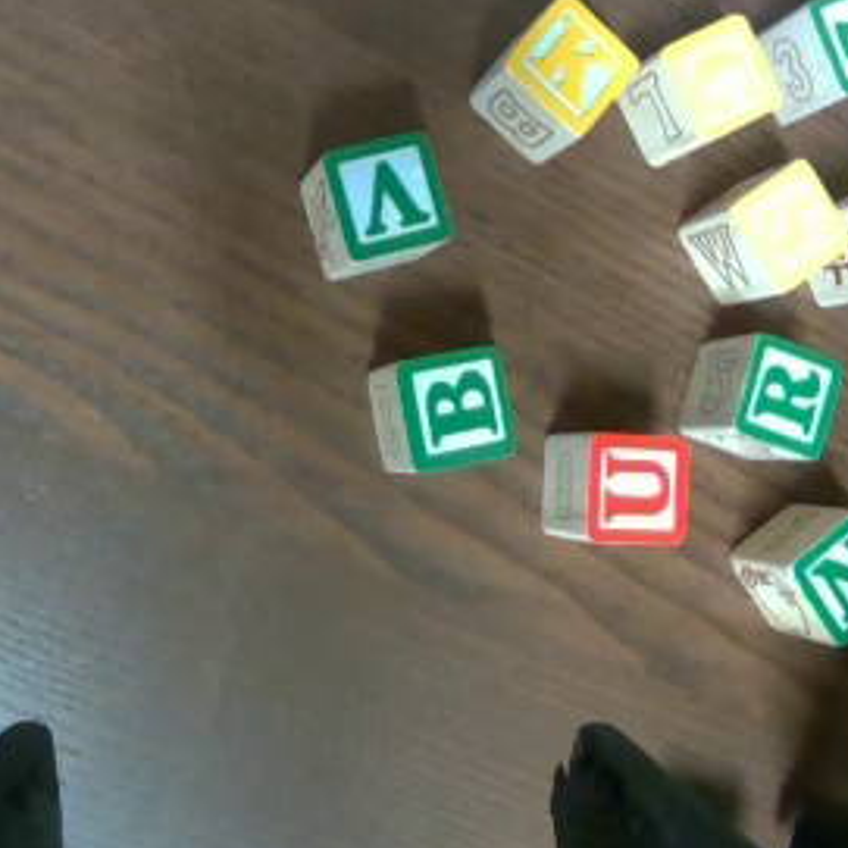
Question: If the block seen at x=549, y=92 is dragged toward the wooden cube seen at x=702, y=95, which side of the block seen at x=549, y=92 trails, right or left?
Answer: Left

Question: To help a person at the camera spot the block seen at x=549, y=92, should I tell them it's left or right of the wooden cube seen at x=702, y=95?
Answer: Left

